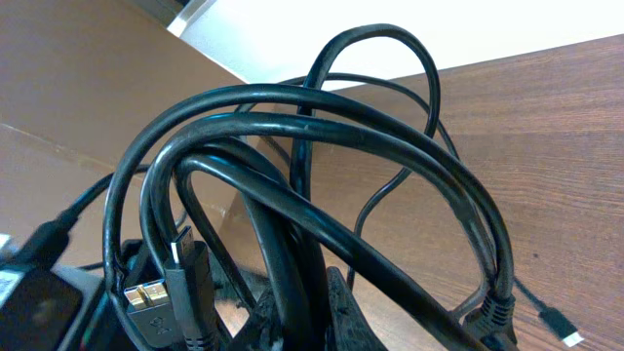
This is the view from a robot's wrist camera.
> Would you say the point at [149, 44] sits under 2000 millimeters away from the camera? Return a boolean.
true
> I'd like the distance from the camera to the point at [292, 296]. Give it in mm.
72 millimeters
> From where this photo was taken, how far away is the point at [198, 86] (mm)?
939 millimeters
> Find the depth of the point at [29, 107]. Give it in mm.
722 millimeters
> Depth check: which is nearer the camera, the point at [514, 106] or the point at [521, 320]?
the point at [521, 320]
> At what distance from the camera does the point at [446, 290] appear (mm)?
446 millimeters
> Can you measure the point at [521, 320] to the point at [446, 290] (mm)?
95 millimeters
